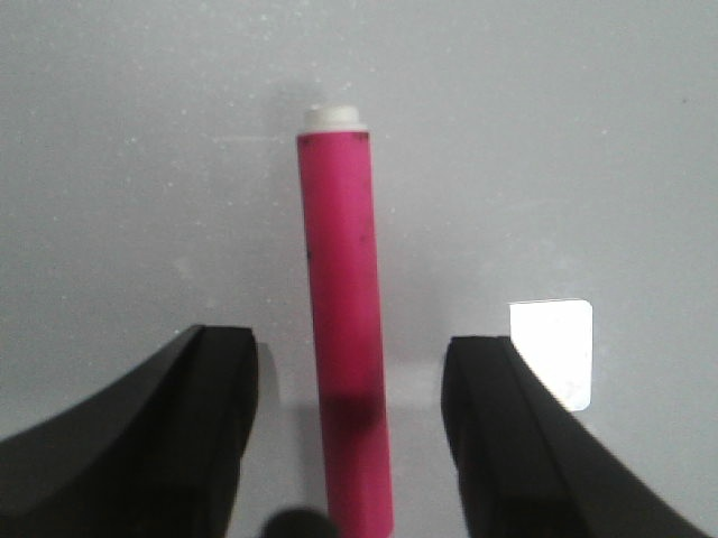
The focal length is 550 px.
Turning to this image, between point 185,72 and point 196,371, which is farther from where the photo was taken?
point 185,72

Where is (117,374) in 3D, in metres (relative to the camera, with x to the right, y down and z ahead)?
(-0.056, 0.030, 0.127)

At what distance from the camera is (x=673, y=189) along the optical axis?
5.31 inches

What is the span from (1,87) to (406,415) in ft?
0.382

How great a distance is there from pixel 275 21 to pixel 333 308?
6.4cm

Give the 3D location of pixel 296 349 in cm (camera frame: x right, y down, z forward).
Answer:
(-1.5, 2.5, 13.1)

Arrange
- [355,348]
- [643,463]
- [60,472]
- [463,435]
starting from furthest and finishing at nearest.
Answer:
[643,463] → [355,348] → [463,435] → [60,472]

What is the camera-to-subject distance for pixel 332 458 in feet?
0.406

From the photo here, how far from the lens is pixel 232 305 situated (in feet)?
0.420

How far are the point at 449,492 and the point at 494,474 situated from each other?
2.77 inches

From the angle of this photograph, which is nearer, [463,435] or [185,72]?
[463,435]

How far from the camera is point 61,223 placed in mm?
122

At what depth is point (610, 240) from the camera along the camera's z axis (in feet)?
0.442

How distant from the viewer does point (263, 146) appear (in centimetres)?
12.4

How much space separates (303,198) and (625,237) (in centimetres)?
7.9

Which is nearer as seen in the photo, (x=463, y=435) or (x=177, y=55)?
(x=463, y=435)

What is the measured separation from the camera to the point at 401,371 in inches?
5.28

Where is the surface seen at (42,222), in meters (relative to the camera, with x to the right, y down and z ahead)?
(-0.069, -0.005, 0.121)

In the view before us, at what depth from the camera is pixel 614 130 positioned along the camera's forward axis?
0.431ft

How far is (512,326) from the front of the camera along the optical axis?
0.443 ft

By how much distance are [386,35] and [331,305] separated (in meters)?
0.061

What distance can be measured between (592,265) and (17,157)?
0.438 feet

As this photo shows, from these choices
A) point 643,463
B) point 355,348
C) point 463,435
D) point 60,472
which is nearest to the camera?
point 60,472
